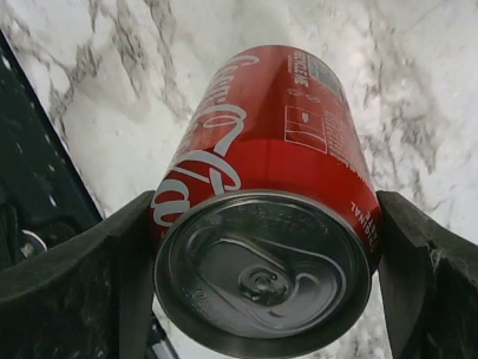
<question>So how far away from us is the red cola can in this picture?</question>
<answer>around 4.3 inches</answer>
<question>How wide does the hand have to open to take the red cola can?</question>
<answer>around 2.3 inches</answer>
